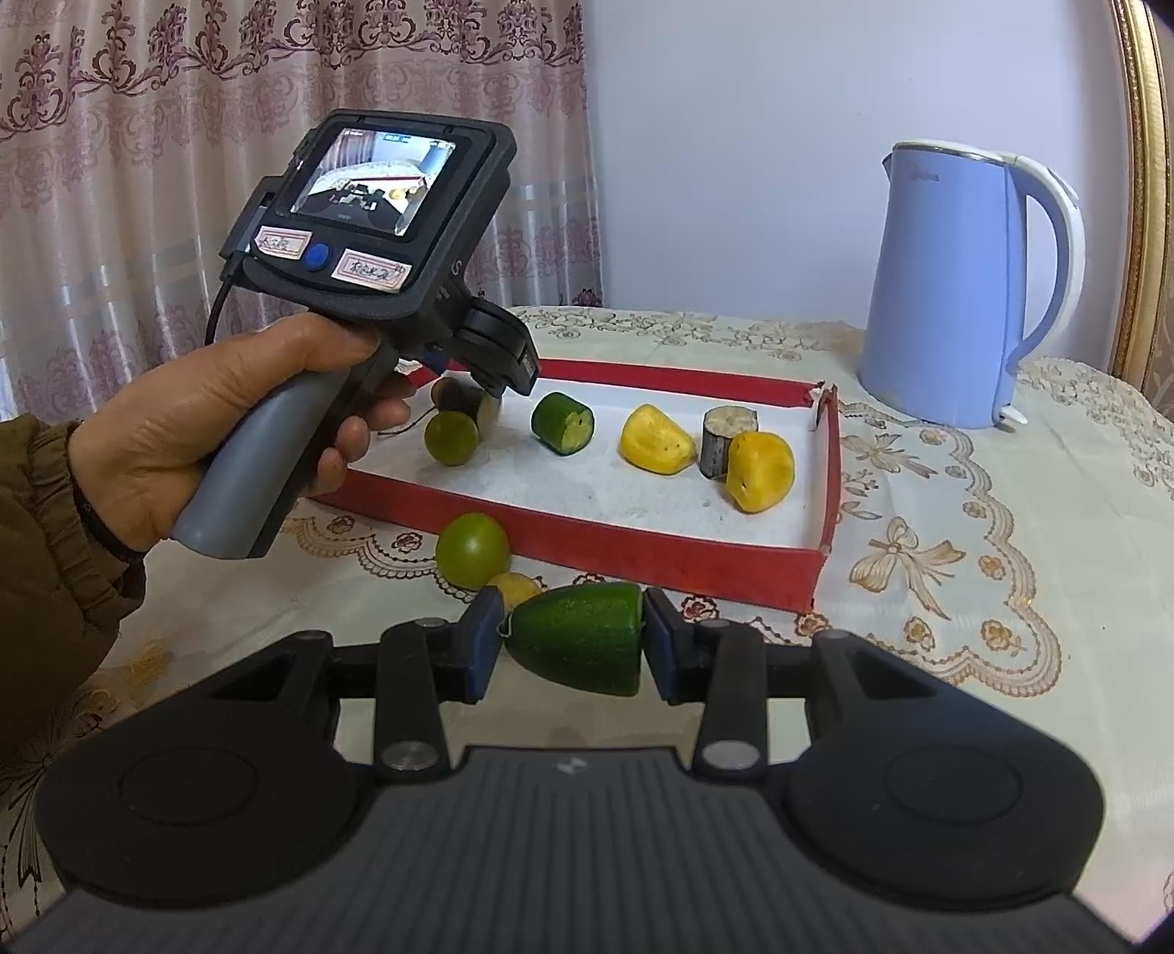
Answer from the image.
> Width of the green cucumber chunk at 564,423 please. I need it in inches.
From the image, the width of the green cucumber chunk at 564,423 is estimated at 1.6 inches.
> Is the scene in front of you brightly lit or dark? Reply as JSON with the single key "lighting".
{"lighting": "bright"}
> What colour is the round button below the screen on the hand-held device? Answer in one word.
Blue
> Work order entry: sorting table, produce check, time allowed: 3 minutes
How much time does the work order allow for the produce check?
3 minutes
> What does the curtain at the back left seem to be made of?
It seems to be made of a patterned woven fabric.
